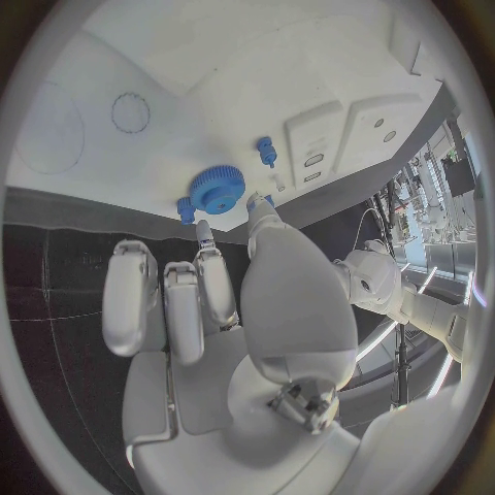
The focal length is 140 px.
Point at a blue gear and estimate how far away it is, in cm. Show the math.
Position in the image: (217, 190)
Edges: (191, 199), (244, 181)
Size in pixels = sqrt((244 - 191)**2 + (199 - 181)**2) = 56 px
Actual size ~ 5.5 cm
Depth = focal length * actual size / size in pixels = 140 * 5.5 / 56 = 13.8 cm
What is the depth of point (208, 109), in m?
0.069
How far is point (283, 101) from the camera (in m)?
0.075
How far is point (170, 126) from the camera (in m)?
0.069
